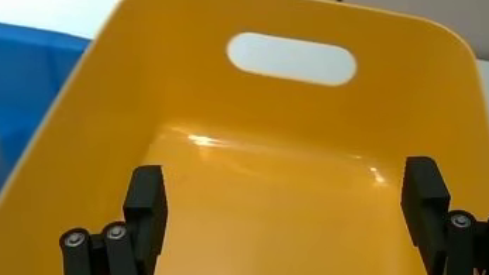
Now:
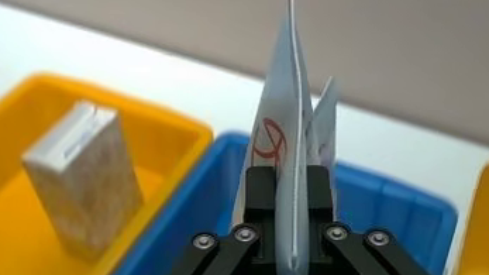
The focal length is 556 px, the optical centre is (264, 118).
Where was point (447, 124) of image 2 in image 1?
out of view
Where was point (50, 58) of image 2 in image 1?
out of view
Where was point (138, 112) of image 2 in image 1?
out of view
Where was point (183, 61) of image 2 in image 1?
out of view
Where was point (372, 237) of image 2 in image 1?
on the gripper
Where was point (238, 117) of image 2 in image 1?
out of view
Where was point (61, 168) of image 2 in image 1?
out of view
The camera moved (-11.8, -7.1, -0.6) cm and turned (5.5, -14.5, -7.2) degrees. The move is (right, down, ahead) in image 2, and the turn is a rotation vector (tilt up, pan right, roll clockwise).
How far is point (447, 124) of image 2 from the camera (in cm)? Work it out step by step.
Same point in image 1: out of view, so can't triangulate
Depth by eye ≈ 50.2 cm
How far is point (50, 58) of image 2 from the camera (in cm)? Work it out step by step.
Same point in image 1: out of view, so can't triangulate
Depth by eye ≈ 60.8 cm
